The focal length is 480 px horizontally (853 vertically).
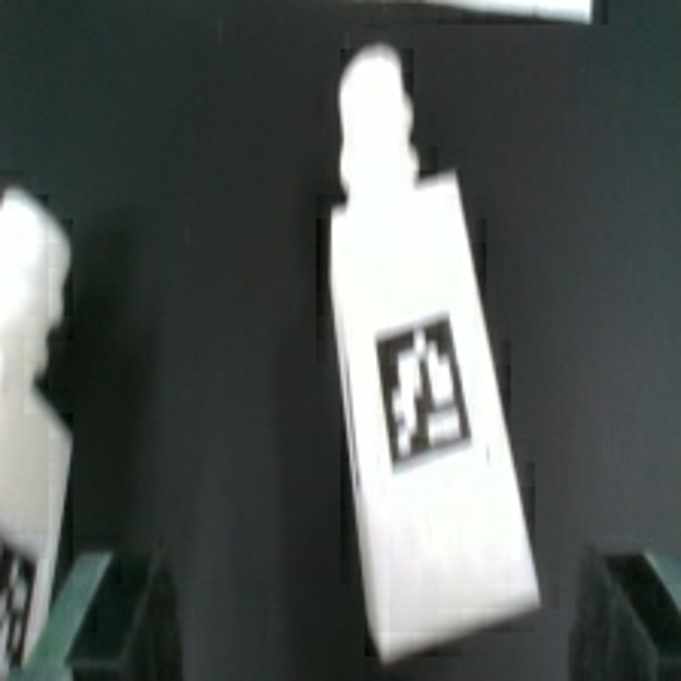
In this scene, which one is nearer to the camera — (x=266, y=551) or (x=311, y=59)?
(x=266, y=551)

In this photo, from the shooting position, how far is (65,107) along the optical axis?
0.612ft

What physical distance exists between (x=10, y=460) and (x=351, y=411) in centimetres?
8.8

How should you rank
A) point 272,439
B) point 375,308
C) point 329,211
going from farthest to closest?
point 329,211, point 272,439, point 375,308

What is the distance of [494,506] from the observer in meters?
0.110

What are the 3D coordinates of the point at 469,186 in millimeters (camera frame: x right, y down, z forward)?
(45, -30, 175)

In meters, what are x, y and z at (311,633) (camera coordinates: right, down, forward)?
(-0.010, 0.047, 0.136)

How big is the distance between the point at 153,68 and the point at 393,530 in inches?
5.75

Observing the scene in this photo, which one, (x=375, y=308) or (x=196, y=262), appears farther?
(x=196, y=262)

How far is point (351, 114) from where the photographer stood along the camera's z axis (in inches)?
5.86

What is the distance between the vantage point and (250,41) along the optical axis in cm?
19.4

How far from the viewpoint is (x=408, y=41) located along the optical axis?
0.193 m

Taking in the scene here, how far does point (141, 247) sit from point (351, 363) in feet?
0.299

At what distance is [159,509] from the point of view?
146 millimetres

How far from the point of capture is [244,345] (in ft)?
0.524

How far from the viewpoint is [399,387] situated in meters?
0.118

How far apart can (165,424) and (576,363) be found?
0.132m

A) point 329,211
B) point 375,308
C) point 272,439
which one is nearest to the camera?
point 375,308

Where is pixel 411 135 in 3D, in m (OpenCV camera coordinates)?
(0.025, -0.042, 0.181)

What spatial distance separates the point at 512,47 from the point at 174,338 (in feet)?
0.468

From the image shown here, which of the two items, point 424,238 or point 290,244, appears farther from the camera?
point 290,244

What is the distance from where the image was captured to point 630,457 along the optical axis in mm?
148

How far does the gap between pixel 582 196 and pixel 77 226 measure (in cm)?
18.1
